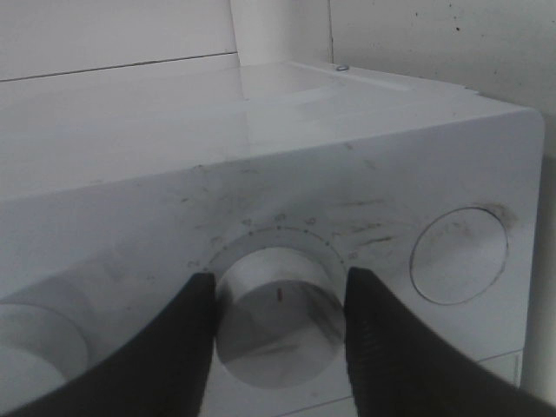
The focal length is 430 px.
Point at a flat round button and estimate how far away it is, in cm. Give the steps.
Pixel: (458, 256)
Endpoints: (411, 280), (506, 233)
Size in pixels = √((506 - 411)² + (280 - 233)²) = 106 px
True size ≈ 3.5 cm
Depth = focal length · true size / size in pixels = 430 · 3.5 / 106 = 14.2 cm
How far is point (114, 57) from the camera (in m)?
0.808
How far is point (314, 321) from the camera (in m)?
0.116
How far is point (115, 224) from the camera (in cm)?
11.7
